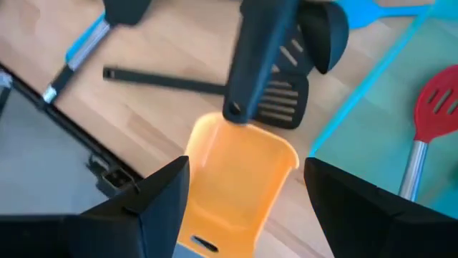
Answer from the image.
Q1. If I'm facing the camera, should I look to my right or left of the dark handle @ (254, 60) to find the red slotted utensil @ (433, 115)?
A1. Left

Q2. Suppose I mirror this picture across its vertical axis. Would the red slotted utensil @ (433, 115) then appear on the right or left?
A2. Left

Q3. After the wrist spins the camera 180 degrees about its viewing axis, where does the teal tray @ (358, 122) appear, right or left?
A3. Left

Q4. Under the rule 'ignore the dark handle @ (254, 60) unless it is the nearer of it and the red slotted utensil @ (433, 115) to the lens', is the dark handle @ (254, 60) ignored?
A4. No

